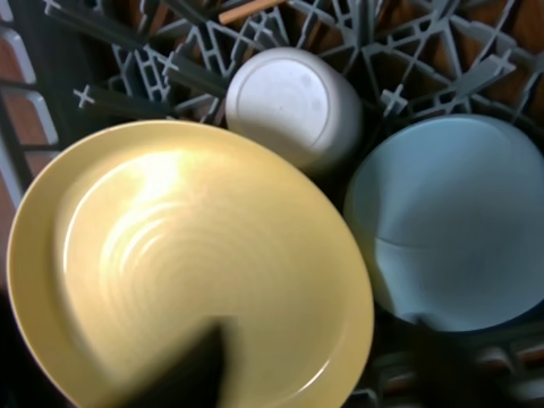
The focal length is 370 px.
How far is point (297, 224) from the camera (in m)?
0.174
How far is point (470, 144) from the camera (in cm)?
17.8
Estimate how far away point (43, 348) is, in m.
0.195
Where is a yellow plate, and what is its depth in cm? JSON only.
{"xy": [176, 231], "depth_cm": 19.0}
